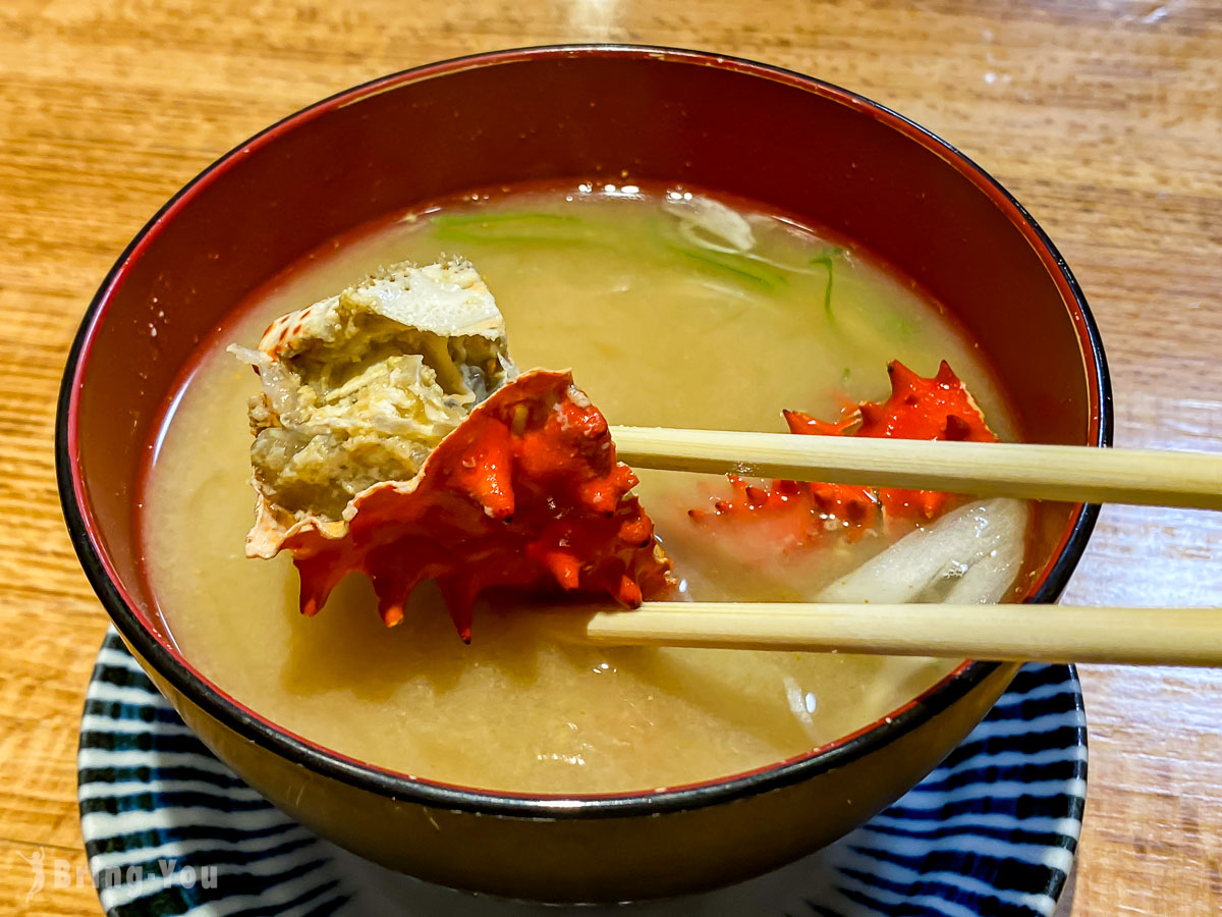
Q1. Does the camera see the red bowl rim from a shorter distance than the green onion @ 733,265? Write 1 for yes and 0 for no.
A1. 1

Q2. From this vantage point, how far off is the red crab shell @ 496,514? No need to be exact. Answer in a sentence.
A2. In this image, the depth of the red crab shell @ 496,514 is roughly 17 cm.

Q3. What's the distance between the spot at pixel 1121,701 and the green onion @ 733,265? No need to be exact. Answer in a sentence.
A3. The vector from the spot at pixel 1121,701 to the green onion @ 733,265 has a length of 8 cm.

Q4. Looking at this photo, is the spot at pixel 771,691 or the spot at pixel 669,202 farther from where the picture was taken? Answer in a sentence.
A4. Comparing the spot at pixel 669,202 and the spot at pixel 771,691, the more distant object is the spot at pixel 669,202.

Q5. I'd like the distance from the camera to the spot at pixel 846,269. No need to be exact. Answer in a sentence.
A5. From the viewpoint of this photo, the spot at pixel 846,269 is 24 cm away.

Q6. I want to know how far the spot at pixel 1121,701 is from the camera. No need to be exact. Answer in a sentence.
A6. Measured from the camera, the spot at pixel 1121,701 is 22 cm away.

